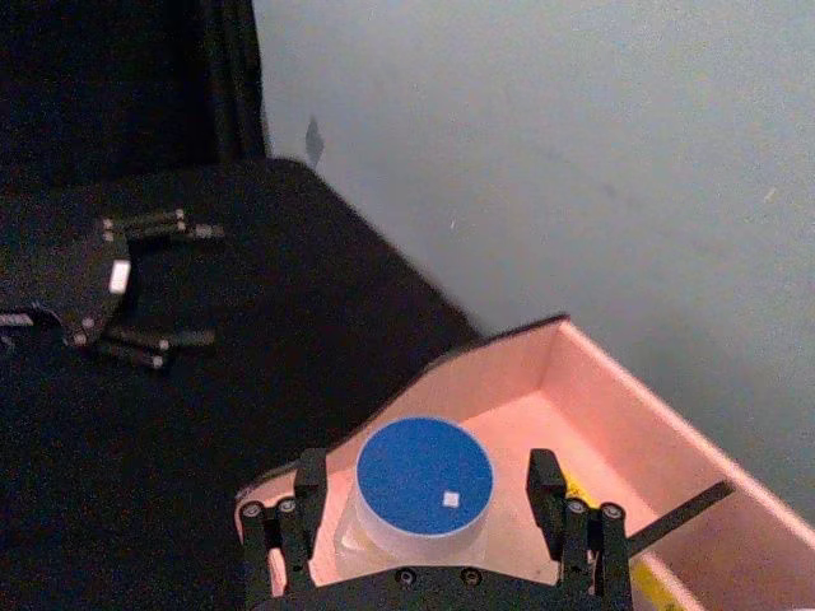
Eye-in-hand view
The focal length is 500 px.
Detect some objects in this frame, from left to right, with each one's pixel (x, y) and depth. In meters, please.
black curtain: [92, 91]; 0.741 m
pink open box: [545, 385]; 0.296 m

